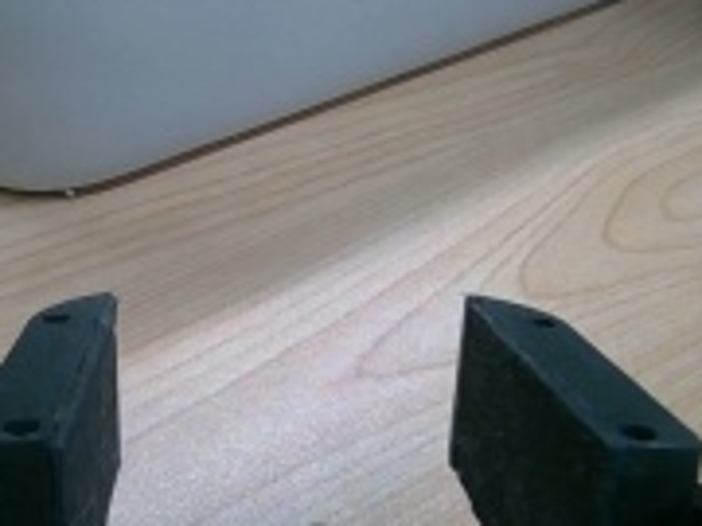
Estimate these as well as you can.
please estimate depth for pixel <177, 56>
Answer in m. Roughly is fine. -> approx. 0.17m
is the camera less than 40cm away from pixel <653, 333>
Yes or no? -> yes
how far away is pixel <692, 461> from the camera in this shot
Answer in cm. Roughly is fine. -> approx. 7cm
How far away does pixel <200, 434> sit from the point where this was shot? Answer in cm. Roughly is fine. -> approx. 14cm
